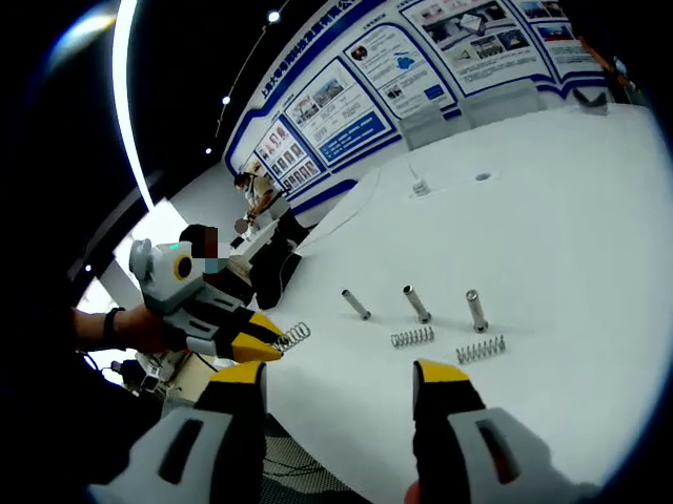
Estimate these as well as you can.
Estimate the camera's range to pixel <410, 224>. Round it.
0.46 m.
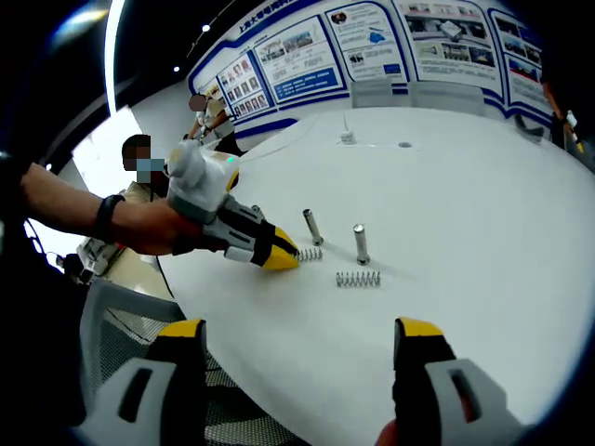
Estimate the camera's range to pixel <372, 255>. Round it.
0.24 m.
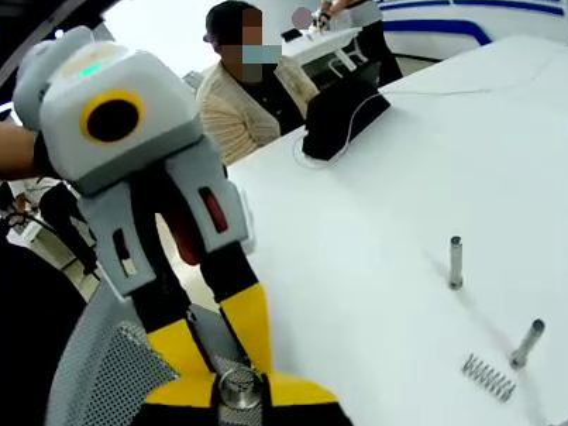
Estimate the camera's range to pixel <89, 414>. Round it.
0.15 m.
